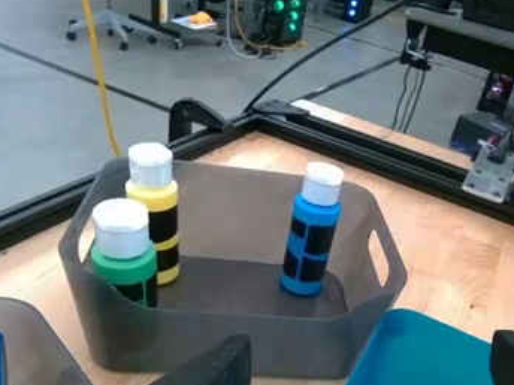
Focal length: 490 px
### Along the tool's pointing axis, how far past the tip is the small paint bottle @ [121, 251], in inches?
5.6 in.

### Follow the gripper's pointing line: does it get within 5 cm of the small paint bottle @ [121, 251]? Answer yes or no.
No.

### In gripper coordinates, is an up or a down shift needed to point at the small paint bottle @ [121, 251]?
Down.

